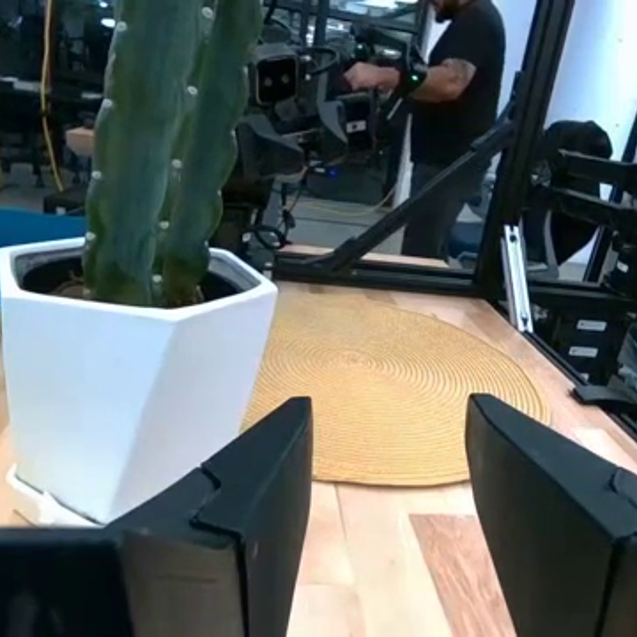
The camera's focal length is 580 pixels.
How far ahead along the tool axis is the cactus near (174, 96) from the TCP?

17.3 centimetres

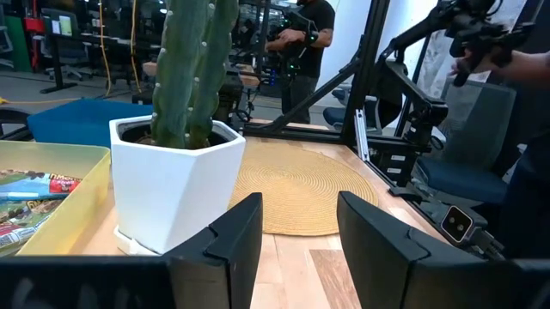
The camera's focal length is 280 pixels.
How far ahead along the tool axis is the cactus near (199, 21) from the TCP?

17.0 centimetres

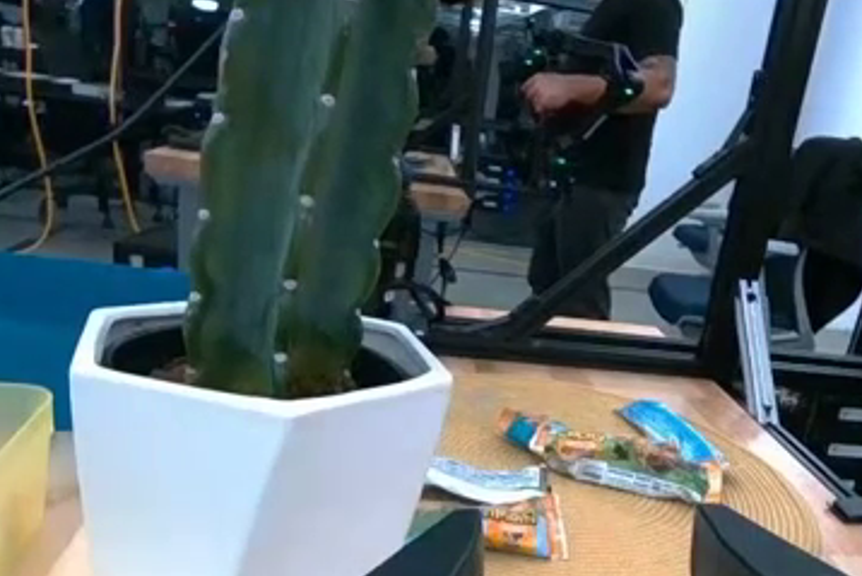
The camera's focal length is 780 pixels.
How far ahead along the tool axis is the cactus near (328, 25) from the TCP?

17.4 centimetres

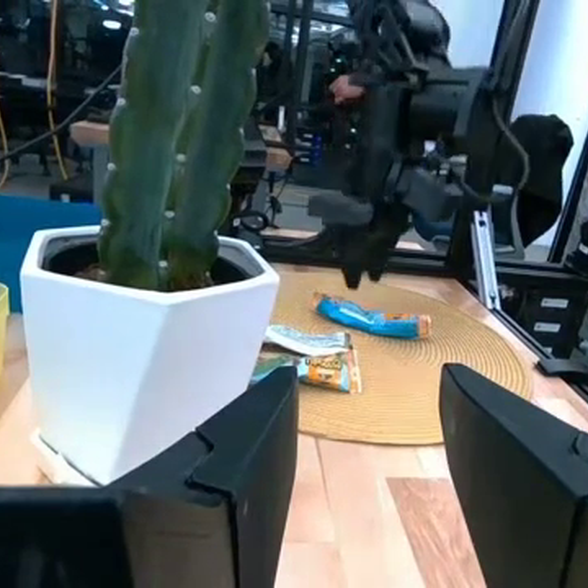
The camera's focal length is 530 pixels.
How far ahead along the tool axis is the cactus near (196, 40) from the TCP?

17.3 centimetres

